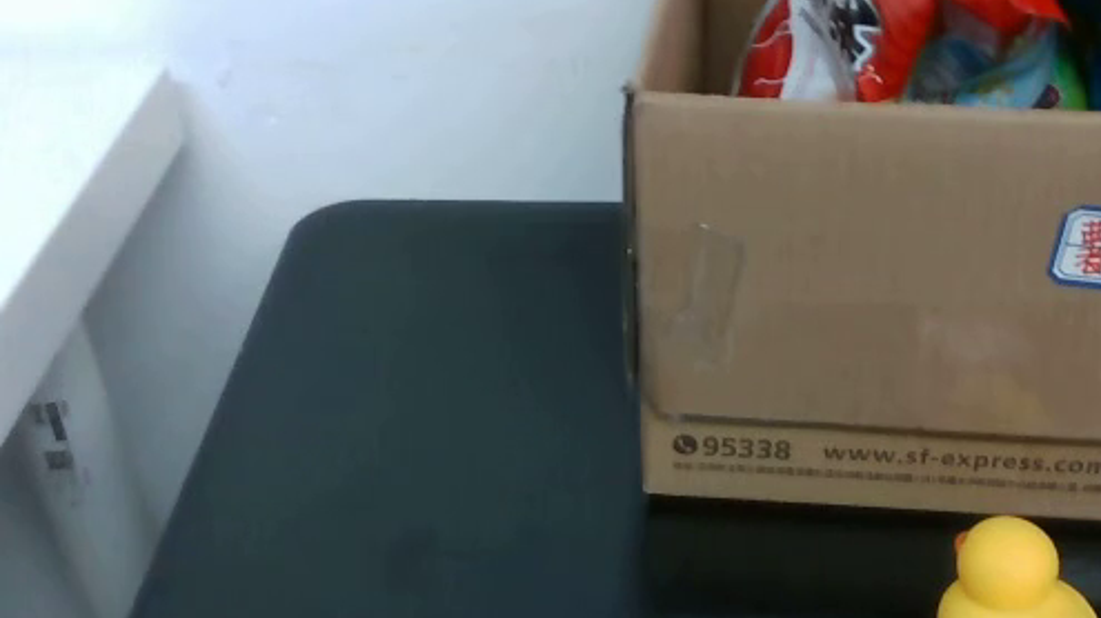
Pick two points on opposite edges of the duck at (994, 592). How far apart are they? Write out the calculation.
True span ≈ 4.1 cm
Edges: (946, 591), (1080, 594)
Span in the image = √((1080 - 946)² + (594 - 591)²) = 134 px
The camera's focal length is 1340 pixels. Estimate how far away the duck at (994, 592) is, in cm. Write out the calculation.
Distance = focal length · true span / span in the image = 1340 · 4.1 / 134 = 41.0 cm
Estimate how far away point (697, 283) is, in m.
0.417
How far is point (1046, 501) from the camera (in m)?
0.472
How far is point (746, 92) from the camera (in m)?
0.462
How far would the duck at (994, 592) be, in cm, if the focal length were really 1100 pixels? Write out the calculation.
Distance = focal length · true span / span in the image = 1100 · 4.1 / 134 = 33.7 cm
